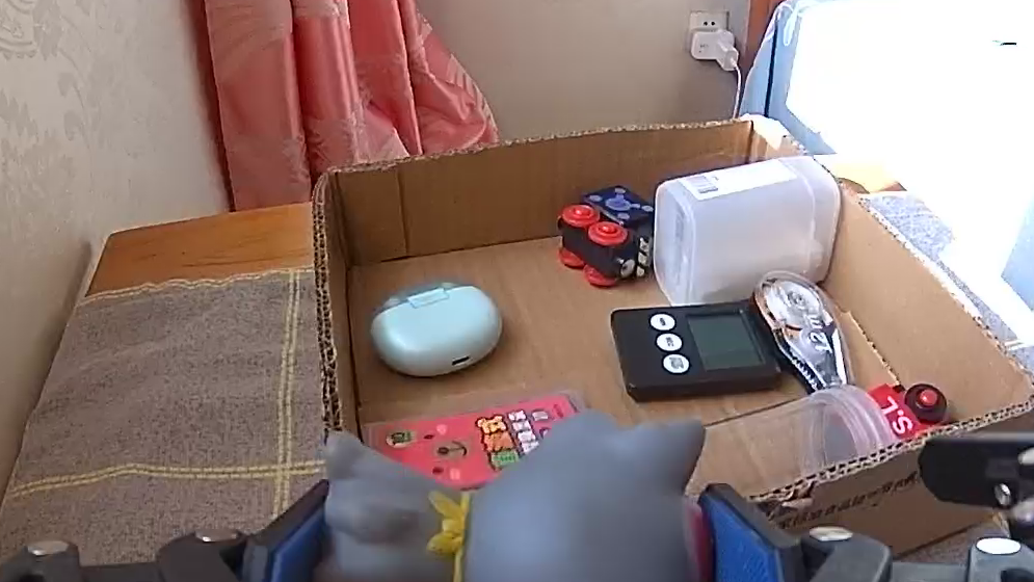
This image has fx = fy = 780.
I'm about to grab the white container at pixel column 728, row 227. How wide is it? No need to be exact.
2 inches
What's the distance between the white container at pixel column 728, row 227 and the cardboard box at pixel column 474, row 217?
(A) 12 inches (B) 6 inches
(B) 6 inches
Which object has the greater depth, the cardboard box at pixel column 474, row 217 or the white container at pixel column 728, row 227?
(A) the white container (B) the cardboard box
(B) the cardboard box
What's the depth of the black timer at pixel column 699, row 348 in this frame?
(A) 5 inches (B) 22 inches (C) 8 inches (D) 13 inches
(D) 13 inches
